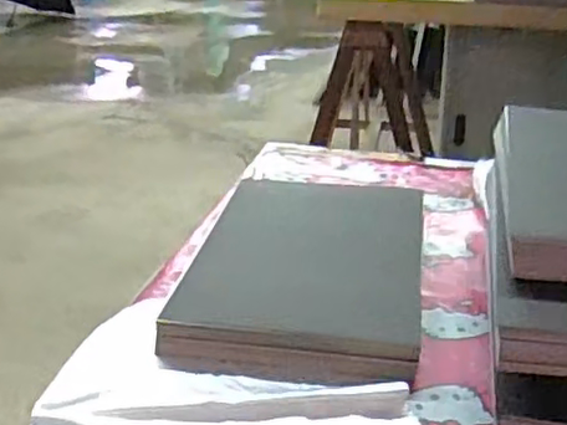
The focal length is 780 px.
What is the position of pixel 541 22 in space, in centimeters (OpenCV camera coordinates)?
(65.2, -47.9, 193.2)

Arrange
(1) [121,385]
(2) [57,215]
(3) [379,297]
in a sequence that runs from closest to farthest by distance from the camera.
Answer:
(1) [121,385] → (3) [379,297] → (2) [57,215]

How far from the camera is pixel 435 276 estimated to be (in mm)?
923

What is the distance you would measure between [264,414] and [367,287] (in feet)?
0.733

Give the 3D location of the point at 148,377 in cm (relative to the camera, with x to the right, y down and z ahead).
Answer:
(-12.3, 15.1, 71.7)

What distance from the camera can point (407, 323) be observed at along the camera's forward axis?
78.3 cm

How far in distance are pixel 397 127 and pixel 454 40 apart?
0.301 meters

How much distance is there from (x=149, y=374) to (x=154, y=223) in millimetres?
2194

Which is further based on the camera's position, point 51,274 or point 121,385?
point 51,274

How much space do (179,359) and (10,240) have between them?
2.004 m

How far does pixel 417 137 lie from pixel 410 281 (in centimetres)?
194.5

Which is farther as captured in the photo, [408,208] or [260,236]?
[408,208]

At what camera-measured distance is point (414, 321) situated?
79.0cm

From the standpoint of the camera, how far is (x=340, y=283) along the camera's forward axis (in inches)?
33.26

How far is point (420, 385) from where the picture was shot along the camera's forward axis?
2.379 feet

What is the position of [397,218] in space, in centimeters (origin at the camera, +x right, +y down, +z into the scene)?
(14.5, 0.7, 98.0)

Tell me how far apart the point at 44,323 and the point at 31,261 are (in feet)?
1.024

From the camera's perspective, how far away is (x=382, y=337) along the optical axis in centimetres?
76.1

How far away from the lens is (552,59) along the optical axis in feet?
6.384

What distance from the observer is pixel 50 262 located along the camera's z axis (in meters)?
2.520

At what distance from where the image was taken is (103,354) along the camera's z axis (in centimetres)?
75.8

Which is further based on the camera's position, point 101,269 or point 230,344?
point 101,269

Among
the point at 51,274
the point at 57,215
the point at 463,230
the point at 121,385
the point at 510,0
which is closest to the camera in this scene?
the point at 121,385
